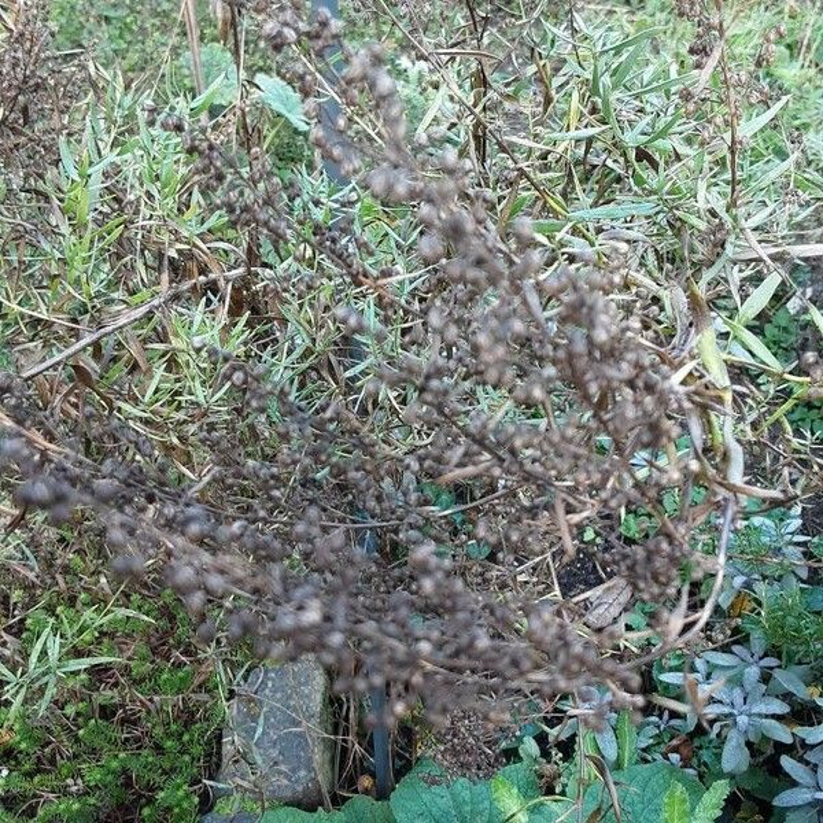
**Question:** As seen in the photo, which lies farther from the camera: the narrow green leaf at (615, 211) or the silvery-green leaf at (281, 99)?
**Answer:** the silvery-green leaf

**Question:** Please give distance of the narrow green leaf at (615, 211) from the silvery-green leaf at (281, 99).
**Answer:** 1.2 ft

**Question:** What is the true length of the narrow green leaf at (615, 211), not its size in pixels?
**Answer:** 0.2 ft

